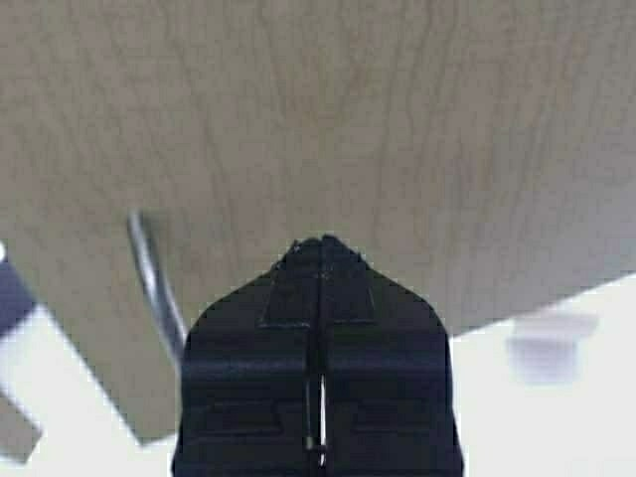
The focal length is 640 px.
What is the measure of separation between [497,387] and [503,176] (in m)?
0.441

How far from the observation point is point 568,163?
231 millimetres

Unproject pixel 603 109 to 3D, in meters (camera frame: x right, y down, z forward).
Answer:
(0.087, -0.038, 0.215)

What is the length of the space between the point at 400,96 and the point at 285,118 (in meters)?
0.034

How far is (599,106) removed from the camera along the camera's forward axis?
21.3 cm

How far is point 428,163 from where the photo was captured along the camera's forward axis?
0.685ft

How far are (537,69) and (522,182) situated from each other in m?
0.050

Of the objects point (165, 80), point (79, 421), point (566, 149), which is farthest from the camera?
point (79, 421)

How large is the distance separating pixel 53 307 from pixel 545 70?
17.1 centimetres

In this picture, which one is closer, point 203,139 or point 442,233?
point 203,139

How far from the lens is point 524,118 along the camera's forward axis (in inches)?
8.13

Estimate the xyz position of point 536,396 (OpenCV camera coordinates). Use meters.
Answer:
(0.183, 0.167, 0.611)

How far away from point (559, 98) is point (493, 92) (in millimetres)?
26

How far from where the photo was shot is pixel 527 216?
0.248 m

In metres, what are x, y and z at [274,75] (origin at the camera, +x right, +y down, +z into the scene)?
(-0.018, -0.038, 0.165)

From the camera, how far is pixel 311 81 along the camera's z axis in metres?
0.171

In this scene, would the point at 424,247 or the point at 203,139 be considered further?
the point at 424,247

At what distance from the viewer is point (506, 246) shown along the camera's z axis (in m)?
0.259

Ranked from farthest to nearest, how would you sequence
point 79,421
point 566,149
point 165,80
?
point 79,421
point 566,149
point 165,80

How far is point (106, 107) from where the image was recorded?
0.158 meters

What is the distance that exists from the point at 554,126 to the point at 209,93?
0.379 feet

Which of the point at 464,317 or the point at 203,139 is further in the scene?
the point at 464,317

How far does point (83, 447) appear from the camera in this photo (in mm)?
588
